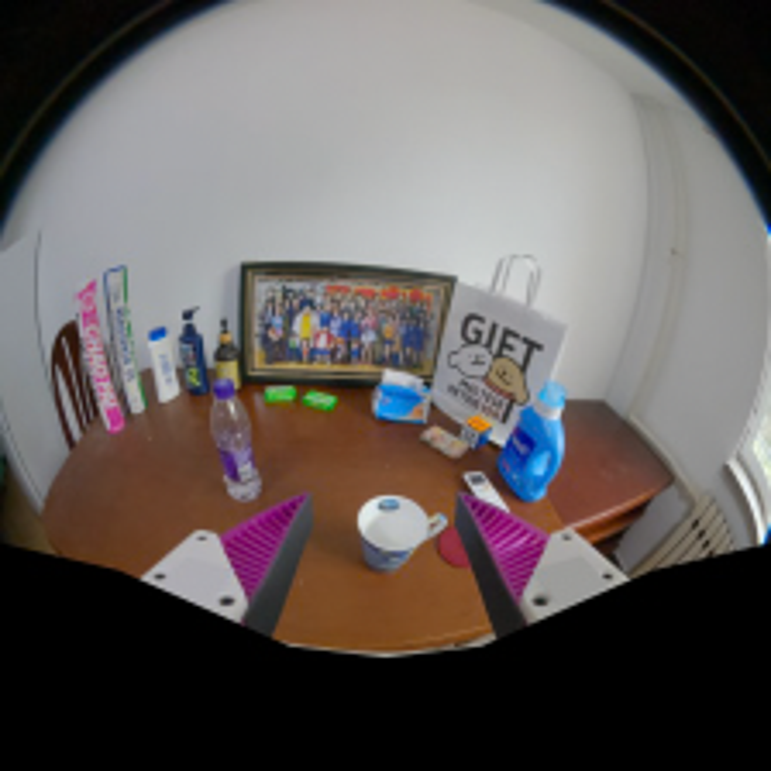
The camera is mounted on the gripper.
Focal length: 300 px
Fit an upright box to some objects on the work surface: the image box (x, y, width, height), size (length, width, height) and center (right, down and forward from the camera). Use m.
1. white mug: [358, 496, 89, 75], [0.120, 0.093, 0.112], [0.016, 0.230, 0.396] m

